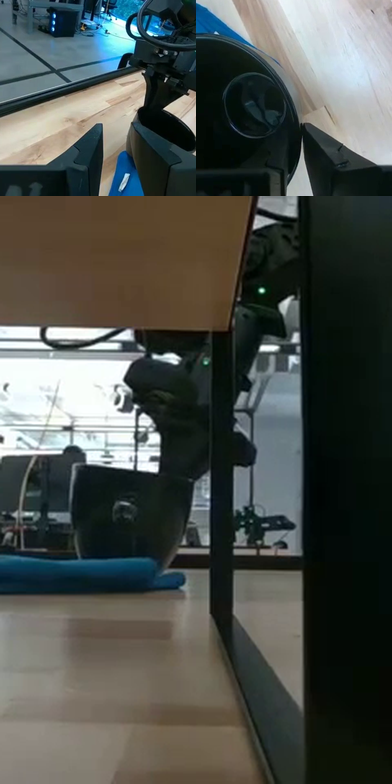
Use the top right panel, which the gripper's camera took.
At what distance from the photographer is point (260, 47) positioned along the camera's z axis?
19.5 centimetres

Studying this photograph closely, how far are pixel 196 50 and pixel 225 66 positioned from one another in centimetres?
3.4

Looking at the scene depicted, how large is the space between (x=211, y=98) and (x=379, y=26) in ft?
0.550

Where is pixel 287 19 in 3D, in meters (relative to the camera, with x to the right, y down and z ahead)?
(-0.007, -0.081, 0.190)

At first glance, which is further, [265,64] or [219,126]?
[219,126]

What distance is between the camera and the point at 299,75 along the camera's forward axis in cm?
18.9

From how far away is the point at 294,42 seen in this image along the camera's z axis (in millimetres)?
189

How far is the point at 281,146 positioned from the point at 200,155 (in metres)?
0.095

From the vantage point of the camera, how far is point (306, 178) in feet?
0.621

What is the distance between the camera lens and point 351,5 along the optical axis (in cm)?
17.9

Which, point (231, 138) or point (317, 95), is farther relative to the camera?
point (317, 95)

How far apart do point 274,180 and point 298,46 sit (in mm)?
161

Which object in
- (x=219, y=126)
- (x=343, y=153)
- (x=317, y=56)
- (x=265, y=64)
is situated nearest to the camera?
(x=343, y=153)

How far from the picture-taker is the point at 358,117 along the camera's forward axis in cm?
18.1

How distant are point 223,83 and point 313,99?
3.48 inches

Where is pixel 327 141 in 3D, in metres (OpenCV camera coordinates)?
(0.014, 0.019, 0.080)

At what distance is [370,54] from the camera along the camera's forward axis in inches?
7.01

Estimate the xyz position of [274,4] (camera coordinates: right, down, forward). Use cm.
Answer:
(-2.1, -9.9, 19.1)

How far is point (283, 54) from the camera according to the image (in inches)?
7.52

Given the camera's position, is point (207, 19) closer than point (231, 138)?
No

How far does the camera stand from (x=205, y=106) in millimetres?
154

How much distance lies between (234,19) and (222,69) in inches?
3.27

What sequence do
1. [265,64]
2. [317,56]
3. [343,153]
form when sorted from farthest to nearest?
[317,56]
[265,64]
[343,153]
